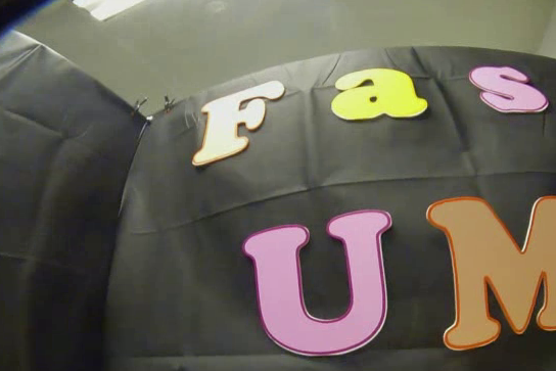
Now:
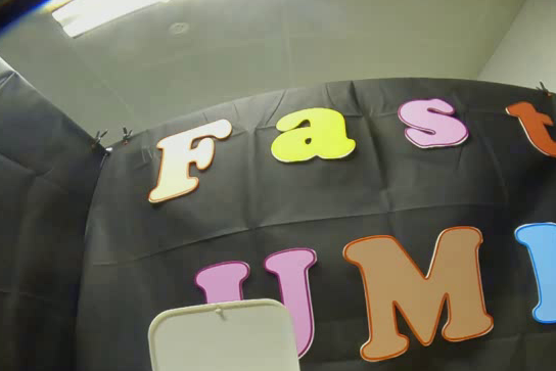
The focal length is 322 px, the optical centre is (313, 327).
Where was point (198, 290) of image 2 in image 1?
[247, 259]
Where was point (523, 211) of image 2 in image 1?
out of view
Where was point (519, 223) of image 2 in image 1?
out of view
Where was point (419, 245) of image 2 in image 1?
[511, 214]
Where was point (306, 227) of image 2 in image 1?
[377, 187]
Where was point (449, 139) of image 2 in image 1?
[529, 105]
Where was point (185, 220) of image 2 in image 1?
[233, 181]
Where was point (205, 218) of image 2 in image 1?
[257, 179]
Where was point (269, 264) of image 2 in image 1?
[333, 228]
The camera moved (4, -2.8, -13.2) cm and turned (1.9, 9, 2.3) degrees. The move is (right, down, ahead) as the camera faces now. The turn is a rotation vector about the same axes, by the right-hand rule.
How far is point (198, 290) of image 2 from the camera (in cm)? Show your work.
Match in image 1: (247, 259)
Lens distortion: too large to triangulate
Depth ≈ 77.0 cm
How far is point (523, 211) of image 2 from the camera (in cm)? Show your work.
Match in image 1: out of view, so can't triangulate
Depth ≈ 62.6 cm
